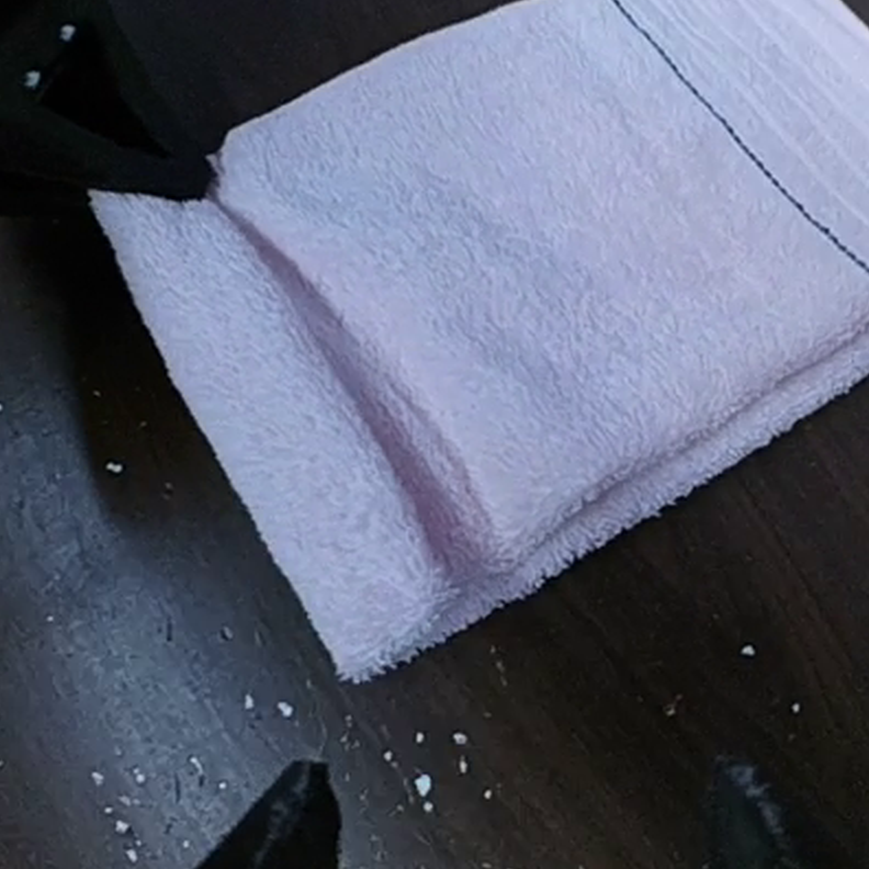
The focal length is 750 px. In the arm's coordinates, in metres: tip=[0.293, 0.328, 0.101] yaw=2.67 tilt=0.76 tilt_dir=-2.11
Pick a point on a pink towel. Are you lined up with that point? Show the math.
Pink towel: at (503, 288)
Where the gripper would land if lowered vertically: (500, 735)
Error right in the image ≈ 0.001 m
Error up in the image ≈ 0.113 m
Image right, in the arm's axes = (cos(yaw), sin(yaw)) = (cos(2.67), sin(2.67)) = (-0.891, 0.454)
Image up, in the arm's axes = (-sin(yaw), cos(yaw)) = (-0.454, -0.891)
Move = error right * image right + error up * image up = 0.001 * (-0.891, 0.454) + 0.113 * (-0.454, -0.891) = (-0.052, -0.100) m
New position = tip + move = (0.293, 0.328) + (-0.052, -0.100) = (0.241, 0.228) m
Length of the move = sqrt((-0.052)^2 + (-0.100)^2) = 0.113 m
Lined up (within 0.02 m)? 0.113 >= 0.02, so no
